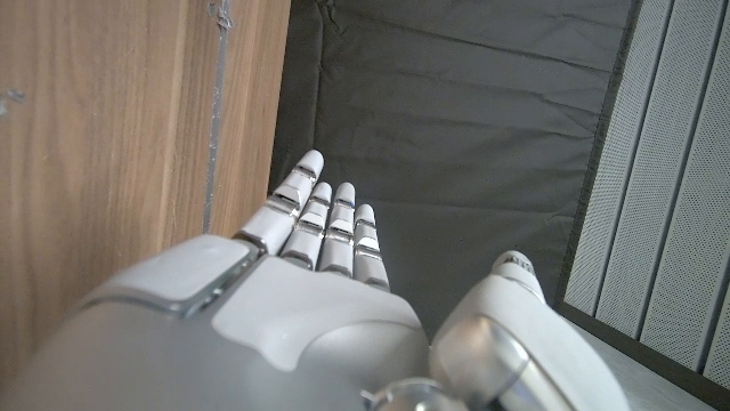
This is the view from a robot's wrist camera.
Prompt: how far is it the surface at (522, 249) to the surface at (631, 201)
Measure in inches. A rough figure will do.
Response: About 37 inches

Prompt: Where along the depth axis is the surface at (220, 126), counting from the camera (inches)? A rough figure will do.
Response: About 14 inches

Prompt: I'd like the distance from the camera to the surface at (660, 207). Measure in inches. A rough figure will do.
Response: About 43 inches

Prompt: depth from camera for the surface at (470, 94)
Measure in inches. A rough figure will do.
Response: About 25 inches

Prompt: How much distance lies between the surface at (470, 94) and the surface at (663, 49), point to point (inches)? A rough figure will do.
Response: About 51 inches

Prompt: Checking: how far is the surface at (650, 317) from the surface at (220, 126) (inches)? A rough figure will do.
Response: About 64 inches

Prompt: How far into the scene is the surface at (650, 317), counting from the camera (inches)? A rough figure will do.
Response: About 42 inches

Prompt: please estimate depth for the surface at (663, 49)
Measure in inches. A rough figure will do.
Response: About 46 inches

